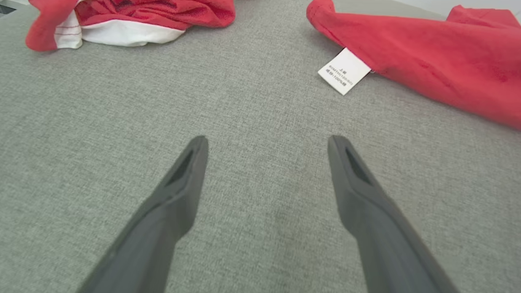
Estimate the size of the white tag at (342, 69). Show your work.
Physical size: about 2.5 cm
Opposite edges: (333, 59), (356, 83)
Apparent size = sqrt((356 - 333)^2 + (83 - 59)^2) = 33 px
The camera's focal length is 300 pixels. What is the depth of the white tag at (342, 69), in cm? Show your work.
Depth = focal length * physical size / apparent size = 300 * 2.5 / 33 = 22.7 cm
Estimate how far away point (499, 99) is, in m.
0.206
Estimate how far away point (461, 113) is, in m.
0.219
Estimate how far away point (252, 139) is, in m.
0.182
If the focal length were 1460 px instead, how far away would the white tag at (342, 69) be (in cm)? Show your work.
Depth = focal length * physical size / apparent size = 1460 * 2.5 / 33 = 110.6 cm
